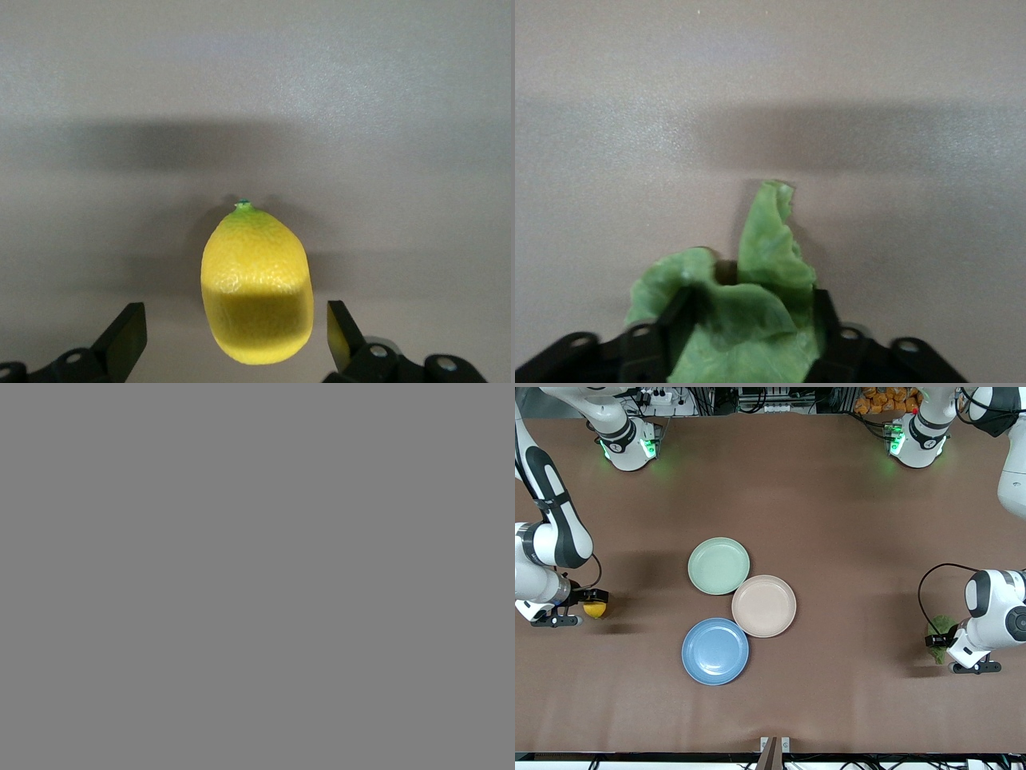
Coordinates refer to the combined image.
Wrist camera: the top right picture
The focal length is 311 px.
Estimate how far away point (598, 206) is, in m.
0.149
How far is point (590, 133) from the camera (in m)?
0.143
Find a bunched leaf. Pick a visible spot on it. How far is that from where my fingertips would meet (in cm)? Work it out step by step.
Where the fingertips would meet: pixel (753, 311), depth: about 16.4 cm
Bunched leaf: pixel (755, 279), depth: about 14.0 cm
Ahead = object depth - fingertip depth = 14.0 - 16.4 = -2.4 cm
Right of the fingertips: about 0.2 cm
Down from the fingertips: about -2.4 cm
Total distance = sqrt(ahead^2 + right^2 + down^2) = sqrt((-2.4)^2 + 0.2^2 + (-2.4)^2) = 3.4 cm
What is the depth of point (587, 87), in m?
0.139
